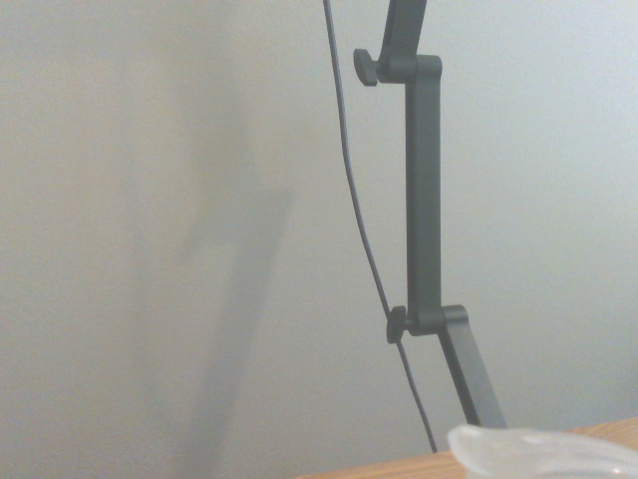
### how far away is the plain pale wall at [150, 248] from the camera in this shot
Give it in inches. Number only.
25.3

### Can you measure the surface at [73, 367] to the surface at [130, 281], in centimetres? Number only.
11.4

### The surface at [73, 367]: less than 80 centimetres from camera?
Yes

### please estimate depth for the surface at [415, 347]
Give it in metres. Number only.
0.787

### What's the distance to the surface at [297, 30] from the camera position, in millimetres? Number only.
618

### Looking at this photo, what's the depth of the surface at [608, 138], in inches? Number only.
30.9

